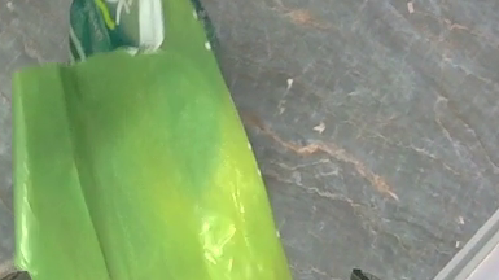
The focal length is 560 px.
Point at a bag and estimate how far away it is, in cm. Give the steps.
Position in the image: (141, 194)
Opposite edges: (12, 184), (236, 109)
Apparent span = sqrt((236 - 12)^2 + (184 - 109)^2) = 236 px
True span ≈ 10.2 cm
Distance from the camera = focal length * true span / apparent span = 560 * 10.2 / 236 = 24.2 cm
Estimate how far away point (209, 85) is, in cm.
24.7
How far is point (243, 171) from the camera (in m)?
0.250
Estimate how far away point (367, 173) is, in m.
0.505
